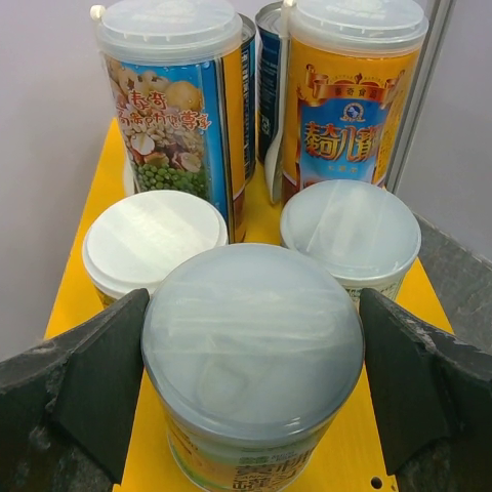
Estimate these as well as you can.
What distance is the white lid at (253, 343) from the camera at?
Somewhere near 5.0 in.
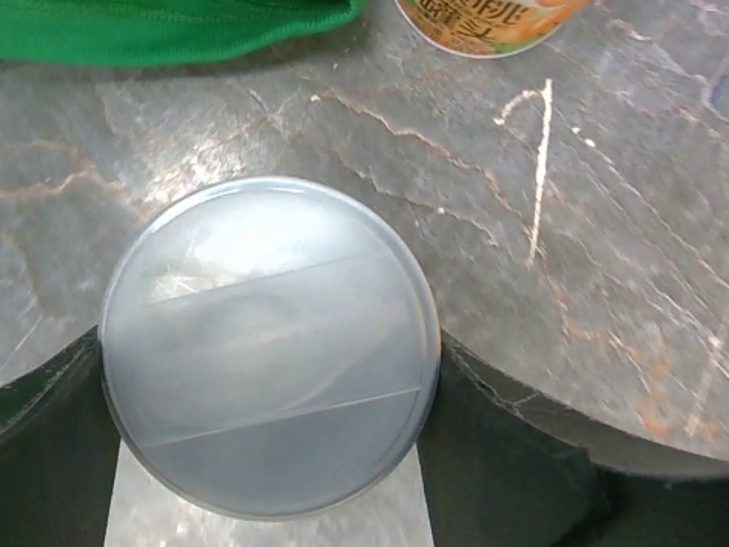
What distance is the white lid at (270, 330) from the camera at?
Somewhere near 4.6 in.
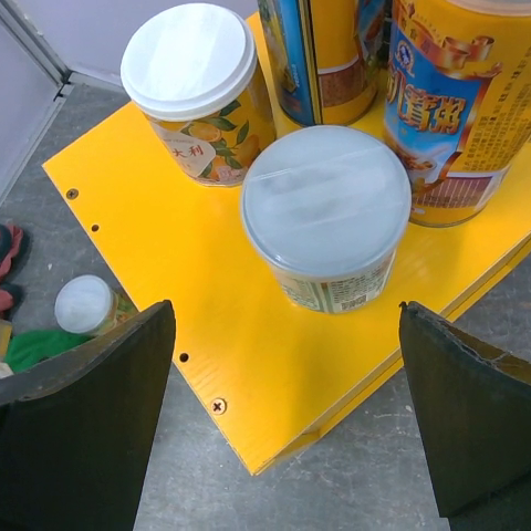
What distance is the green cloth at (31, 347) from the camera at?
Somewhere near 22.4 in.
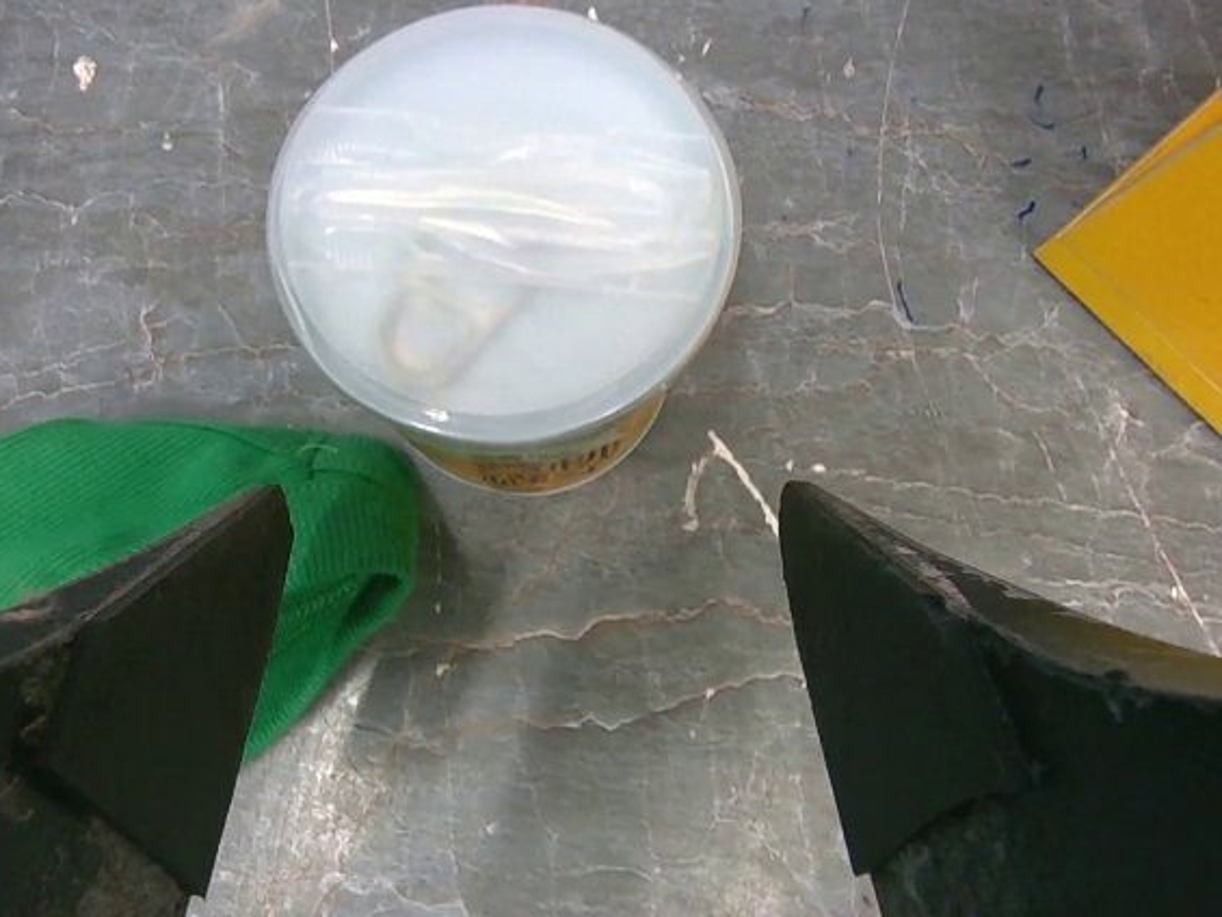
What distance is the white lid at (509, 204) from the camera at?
Somewhere near 5.3 in.
